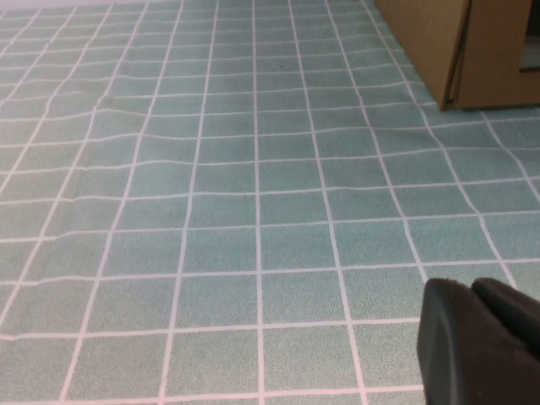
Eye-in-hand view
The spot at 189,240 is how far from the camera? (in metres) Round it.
roughly 0.32 metres
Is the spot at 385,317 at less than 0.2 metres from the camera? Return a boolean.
false
